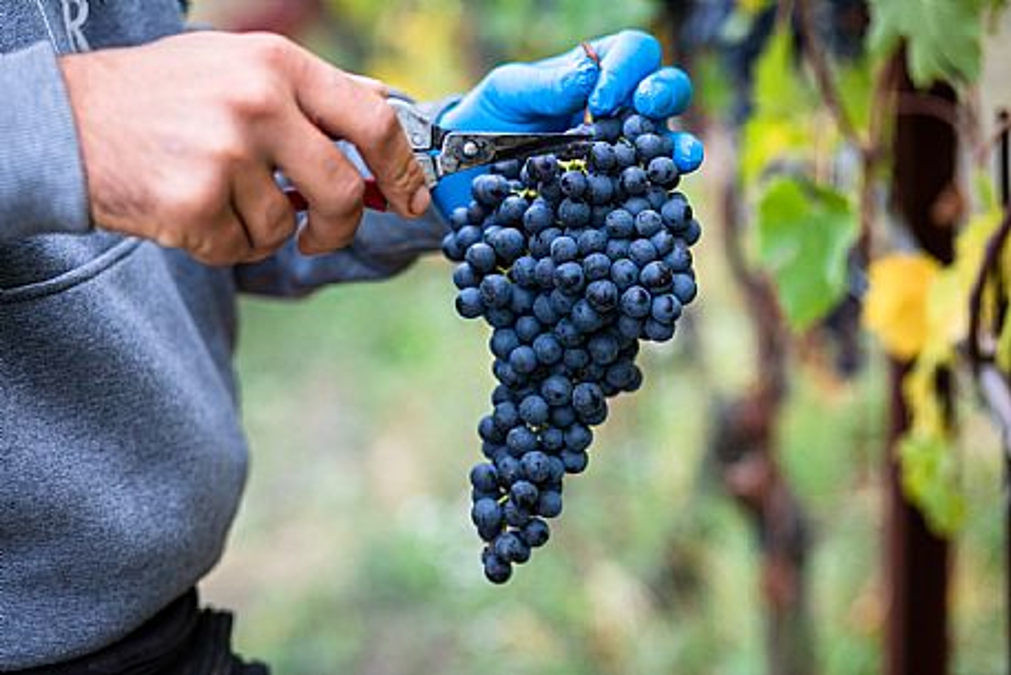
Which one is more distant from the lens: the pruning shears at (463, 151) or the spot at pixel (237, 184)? pruning shears at (463, 151)
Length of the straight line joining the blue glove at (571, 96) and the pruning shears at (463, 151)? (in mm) 69
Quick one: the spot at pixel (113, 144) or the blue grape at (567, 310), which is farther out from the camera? blue grape at (567, 310)
